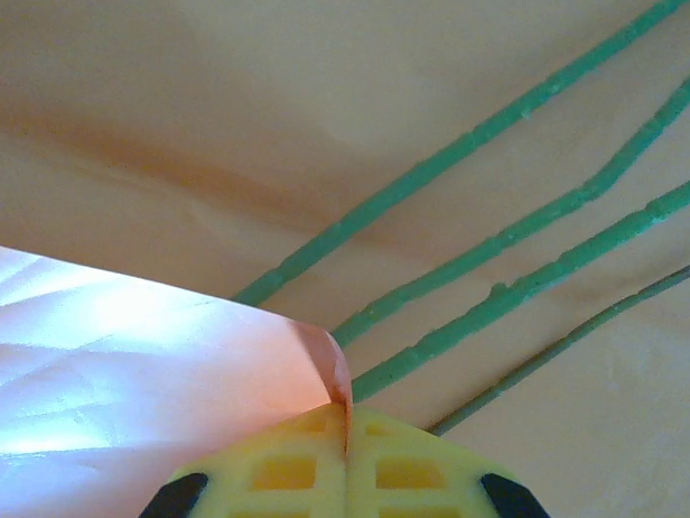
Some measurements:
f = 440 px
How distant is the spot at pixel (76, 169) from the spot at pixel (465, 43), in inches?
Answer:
4.0
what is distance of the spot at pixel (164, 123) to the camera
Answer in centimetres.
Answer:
10.3
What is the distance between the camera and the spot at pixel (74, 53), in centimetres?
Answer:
9.7
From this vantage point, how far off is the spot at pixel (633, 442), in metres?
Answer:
0.147
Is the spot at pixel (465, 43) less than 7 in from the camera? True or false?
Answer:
true
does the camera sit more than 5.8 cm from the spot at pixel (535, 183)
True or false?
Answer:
true
